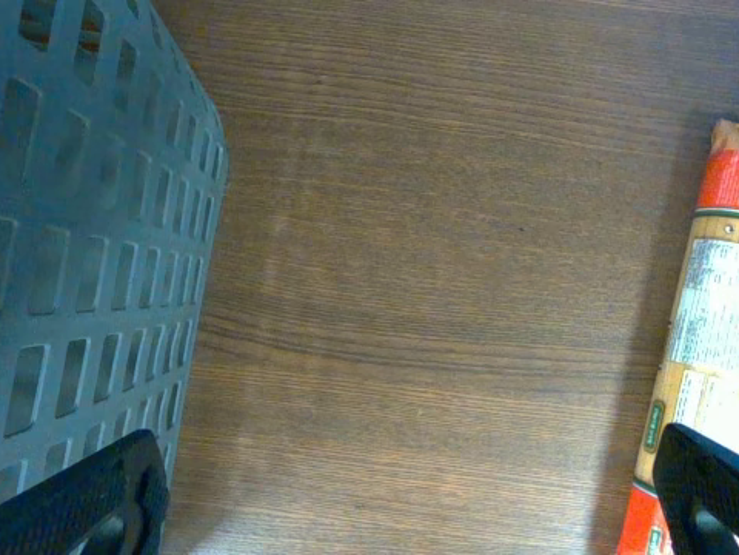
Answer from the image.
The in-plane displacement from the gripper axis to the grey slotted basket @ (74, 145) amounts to 4.7 in to the left and 1.5 in up.
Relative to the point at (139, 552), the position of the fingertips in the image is higher.
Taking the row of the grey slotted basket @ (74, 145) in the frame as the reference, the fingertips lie below it.
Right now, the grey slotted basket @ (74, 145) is 6.5 in from the gripper tips.
